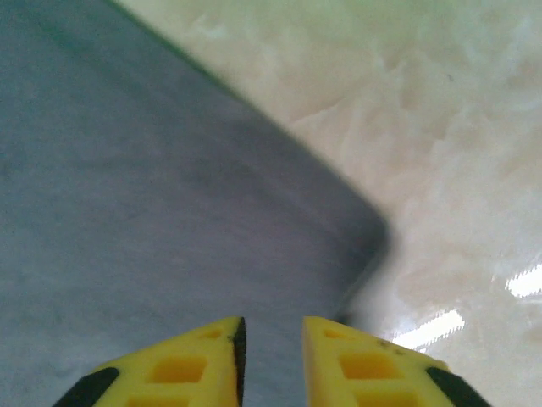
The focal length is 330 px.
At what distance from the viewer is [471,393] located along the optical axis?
0.056 metres

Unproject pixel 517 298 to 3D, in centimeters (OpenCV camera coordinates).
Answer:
(9.9, 3.7, 13.3)

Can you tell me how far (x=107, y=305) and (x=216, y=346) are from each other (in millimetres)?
159

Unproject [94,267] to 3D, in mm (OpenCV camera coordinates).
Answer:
(-107, 36, 199)

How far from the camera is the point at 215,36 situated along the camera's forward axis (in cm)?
15.1

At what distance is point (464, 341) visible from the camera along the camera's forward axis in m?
0.142

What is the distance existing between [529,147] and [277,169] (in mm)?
98

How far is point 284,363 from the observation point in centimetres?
17.1

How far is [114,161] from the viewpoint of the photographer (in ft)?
0.593

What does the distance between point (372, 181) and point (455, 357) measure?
0.281ft

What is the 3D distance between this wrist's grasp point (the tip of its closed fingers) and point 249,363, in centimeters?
9.8

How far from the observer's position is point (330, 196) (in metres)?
0.148

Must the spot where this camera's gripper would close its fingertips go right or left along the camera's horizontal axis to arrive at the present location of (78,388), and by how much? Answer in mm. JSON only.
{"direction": "left", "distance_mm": 35}

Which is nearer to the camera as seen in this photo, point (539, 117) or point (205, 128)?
point (539, 117)

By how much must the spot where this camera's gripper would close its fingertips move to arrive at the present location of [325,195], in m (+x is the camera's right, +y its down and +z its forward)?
(0.024, -0.041, 0.056)

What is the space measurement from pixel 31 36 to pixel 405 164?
0.682 feet

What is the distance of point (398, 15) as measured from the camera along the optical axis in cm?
12.8

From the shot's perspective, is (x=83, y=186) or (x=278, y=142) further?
(x=83, y=186)

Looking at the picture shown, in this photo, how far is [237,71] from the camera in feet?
0.495

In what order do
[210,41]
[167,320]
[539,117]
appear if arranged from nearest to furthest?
[539,117] < [210,41] < [167,320]

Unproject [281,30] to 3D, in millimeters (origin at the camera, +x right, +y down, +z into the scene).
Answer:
(4, -75, 142)

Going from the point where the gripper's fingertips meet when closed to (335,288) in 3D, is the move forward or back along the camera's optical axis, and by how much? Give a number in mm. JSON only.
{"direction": "forward", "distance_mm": 62}

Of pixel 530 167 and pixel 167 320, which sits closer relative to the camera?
pixel 530 167

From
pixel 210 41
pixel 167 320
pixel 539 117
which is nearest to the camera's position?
pixel 539 117

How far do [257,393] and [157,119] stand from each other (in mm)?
155

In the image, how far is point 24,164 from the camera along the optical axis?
202mm
